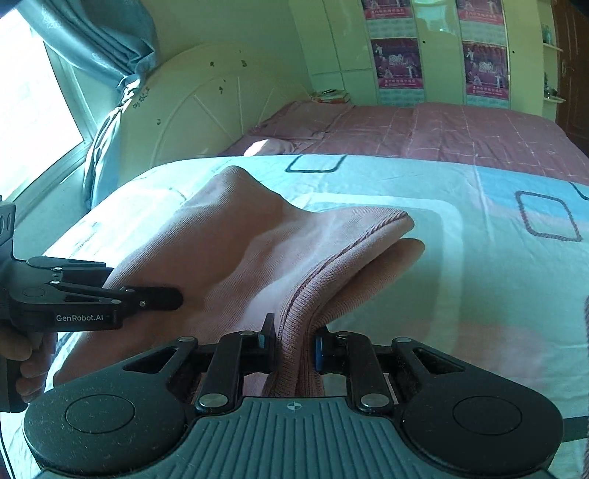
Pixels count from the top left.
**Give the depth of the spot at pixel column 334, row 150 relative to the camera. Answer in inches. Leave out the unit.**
48.7

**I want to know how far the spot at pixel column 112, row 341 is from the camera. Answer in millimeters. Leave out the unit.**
161

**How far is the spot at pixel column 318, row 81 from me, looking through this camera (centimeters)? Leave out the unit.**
214.9

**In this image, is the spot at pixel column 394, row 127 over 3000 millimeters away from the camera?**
No.

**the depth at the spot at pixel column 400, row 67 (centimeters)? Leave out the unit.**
175.3

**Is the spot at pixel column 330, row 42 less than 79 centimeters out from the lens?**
No.

